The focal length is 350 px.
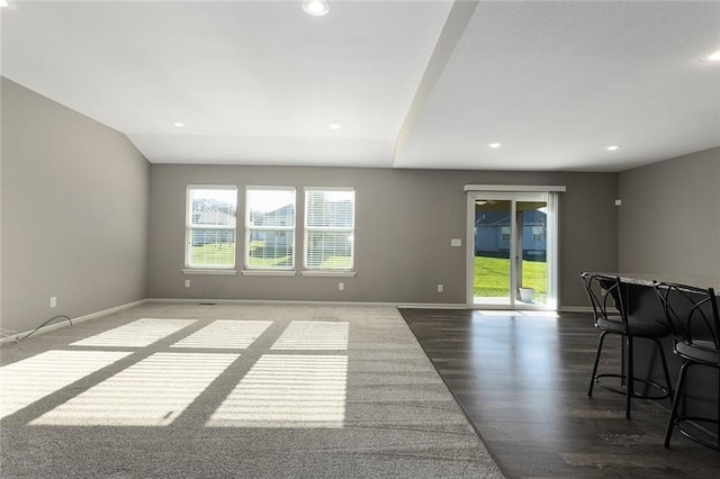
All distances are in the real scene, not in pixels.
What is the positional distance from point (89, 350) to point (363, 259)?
13.1ft

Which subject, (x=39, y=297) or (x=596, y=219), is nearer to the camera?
(x=39, y=297)

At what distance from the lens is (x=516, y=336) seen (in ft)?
14.5

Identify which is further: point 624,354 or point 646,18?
point 624,354

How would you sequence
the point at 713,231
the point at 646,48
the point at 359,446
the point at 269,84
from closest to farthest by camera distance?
the point at 359,446 < the point at 646,48 < the point at 269,84 < the point at 713,231

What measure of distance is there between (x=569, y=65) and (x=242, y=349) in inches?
150

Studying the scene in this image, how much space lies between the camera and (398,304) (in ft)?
20.7

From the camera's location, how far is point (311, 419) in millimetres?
2238

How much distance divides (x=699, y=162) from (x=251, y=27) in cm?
581

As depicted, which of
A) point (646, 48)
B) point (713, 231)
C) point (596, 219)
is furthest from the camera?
point (596, 219)

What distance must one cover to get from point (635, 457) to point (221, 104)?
4.75m

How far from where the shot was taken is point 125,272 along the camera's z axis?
223 inches

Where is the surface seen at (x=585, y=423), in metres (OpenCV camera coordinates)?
(1.44, 1.18, 2.27)

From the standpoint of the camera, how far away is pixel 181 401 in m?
2.46

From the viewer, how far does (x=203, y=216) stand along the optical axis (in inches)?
253

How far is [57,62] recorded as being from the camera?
3291 millimetres

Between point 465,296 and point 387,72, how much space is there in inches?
167

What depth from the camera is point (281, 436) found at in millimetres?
2037

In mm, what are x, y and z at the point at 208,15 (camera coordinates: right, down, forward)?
(-1068, -1585, 2506)

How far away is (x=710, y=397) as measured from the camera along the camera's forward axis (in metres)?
2.11

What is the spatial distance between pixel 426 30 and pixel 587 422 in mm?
2924

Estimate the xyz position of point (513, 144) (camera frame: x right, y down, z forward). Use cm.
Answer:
(202, -125, 468)

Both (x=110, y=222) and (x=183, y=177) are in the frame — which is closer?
(x=110, y=222)
